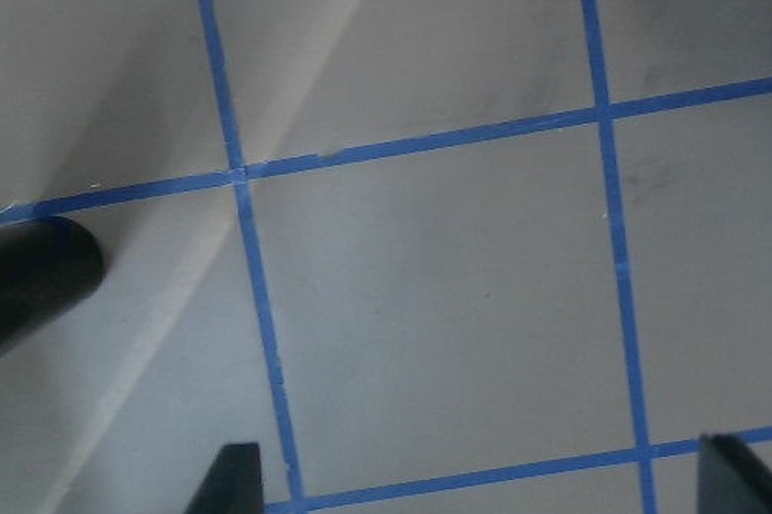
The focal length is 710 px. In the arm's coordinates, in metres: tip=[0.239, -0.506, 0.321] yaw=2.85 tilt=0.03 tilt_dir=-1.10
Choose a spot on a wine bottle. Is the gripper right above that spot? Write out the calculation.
Wine bottle: at (5, 281)
Where the gripper would land: (450, 241)
Gap right in the picture ≈ -0.237 m
Gap up in the picture ≈ -0.002 m
Picture right, in the arm's axes = (cos(yaw), sin(yaw)) = (cos(2.85), sin(2.85)) = (-0.958, 0.287)
Picture up, in the arm's axes = (-sin(yaw), cos(yaw)) = (-0.287, -0.958)
Move = gap right × picture right + gap up × picture up = -0.237 × (-0.958, 0.287) + (-0.002) × (-0.287, -0.958) = (0.228, -0.066) m
New position = tip + move = (0.239, -0.506) + (0.228, -0.066) = (0.467, -0.572) m
Length of the move = √(0.228² + (-0.066)²) = 0.237 m
Lined up (within 0.02 m)? 0.237 ≥ 0.02, so no
